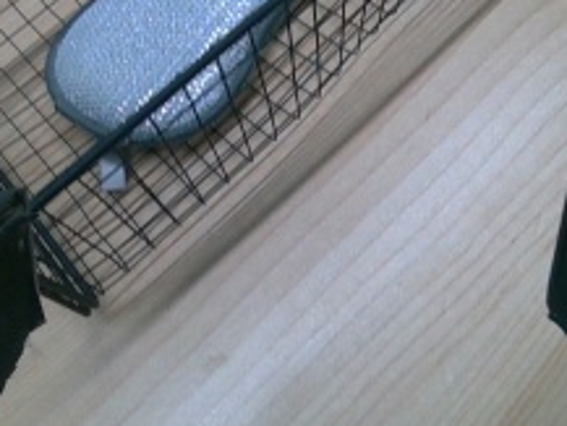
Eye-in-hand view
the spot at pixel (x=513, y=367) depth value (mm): 200
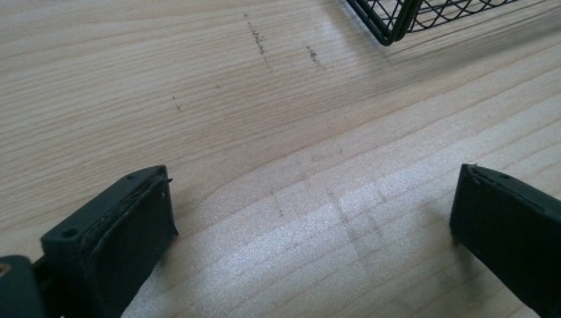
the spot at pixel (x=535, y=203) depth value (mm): 62
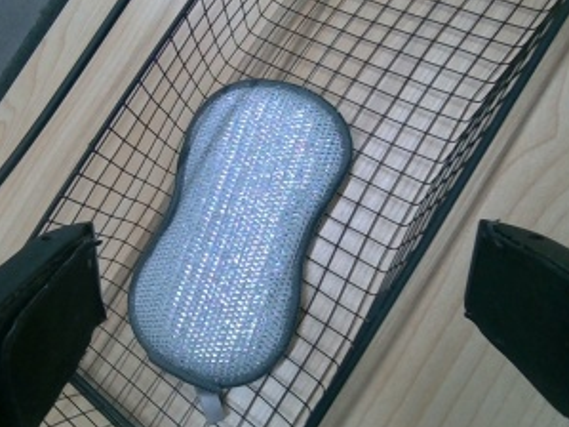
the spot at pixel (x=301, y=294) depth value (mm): 228
